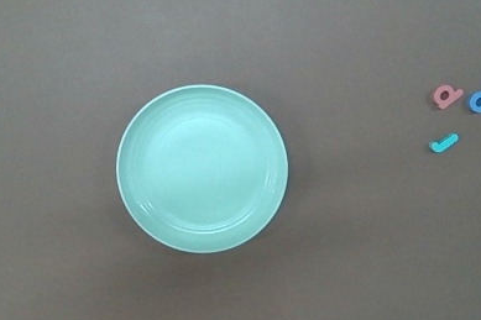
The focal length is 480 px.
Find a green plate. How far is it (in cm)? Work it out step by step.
Position in the image: (202, 167)
Edges: (142, 108), (261, 228)
Size in the image = sqrt((261 - 142)**2 + (228 - 108)**2) = 169 px
Physical size ~ 19.6 cm
Depth = focal length * physical size / size in the image = 480 * 19.6 / 169 = 55.7 cm
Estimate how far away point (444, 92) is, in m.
0.564
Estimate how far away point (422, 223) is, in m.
0.597
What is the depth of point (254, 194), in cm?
57.6
